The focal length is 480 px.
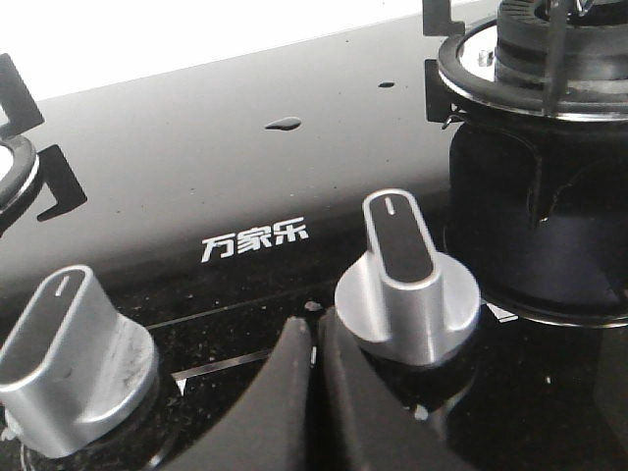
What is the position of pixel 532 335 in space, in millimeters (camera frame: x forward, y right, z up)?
(148, 66, -36)

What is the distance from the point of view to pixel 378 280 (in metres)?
0.12

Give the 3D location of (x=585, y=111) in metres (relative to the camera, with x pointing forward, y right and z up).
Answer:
(0.237, 0.131, 0.051)

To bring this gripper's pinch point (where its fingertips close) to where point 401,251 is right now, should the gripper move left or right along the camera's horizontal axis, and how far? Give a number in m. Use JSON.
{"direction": "right", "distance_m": 0.023}

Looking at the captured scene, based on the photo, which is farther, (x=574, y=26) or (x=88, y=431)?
(x=574, y=26)

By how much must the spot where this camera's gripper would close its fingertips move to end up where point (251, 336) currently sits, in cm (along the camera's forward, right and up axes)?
(4.9, -2.1, -0.8)

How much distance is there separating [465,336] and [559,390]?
2.9 cm

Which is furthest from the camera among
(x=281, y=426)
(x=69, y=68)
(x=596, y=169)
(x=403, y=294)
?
(x=69, y=68)

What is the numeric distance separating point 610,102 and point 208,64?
1.102ft

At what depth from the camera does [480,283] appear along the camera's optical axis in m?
0.17

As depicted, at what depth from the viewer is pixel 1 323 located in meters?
0.19

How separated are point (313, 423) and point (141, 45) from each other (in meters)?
0.48

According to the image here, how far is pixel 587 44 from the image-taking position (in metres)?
0.24

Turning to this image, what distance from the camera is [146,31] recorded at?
1.597ft

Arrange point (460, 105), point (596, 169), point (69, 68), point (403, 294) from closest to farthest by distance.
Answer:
point (403, 294), point (596, 169), point (460, 105), point (69, 68)

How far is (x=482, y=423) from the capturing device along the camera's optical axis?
0.422 ft

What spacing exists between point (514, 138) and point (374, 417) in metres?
0.20

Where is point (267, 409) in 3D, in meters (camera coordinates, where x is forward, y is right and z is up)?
(0.075, -0.007, -0.030)

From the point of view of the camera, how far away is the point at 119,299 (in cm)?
19.2

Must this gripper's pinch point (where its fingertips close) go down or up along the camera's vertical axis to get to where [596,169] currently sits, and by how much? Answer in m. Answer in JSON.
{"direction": "up", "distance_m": 0.053}

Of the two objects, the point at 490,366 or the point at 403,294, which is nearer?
the point at 403,294

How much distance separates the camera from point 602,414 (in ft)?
0.41

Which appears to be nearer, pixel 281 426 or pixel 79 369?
pixel 281 426

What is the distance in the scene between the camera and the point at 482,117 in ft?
0.86

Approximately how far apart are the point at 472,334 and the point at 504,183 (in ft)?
0.32

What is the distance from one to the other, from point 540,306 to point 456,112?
5.64 inches

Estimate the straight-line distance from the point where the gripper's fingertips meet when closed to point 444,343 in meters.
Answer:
0.04
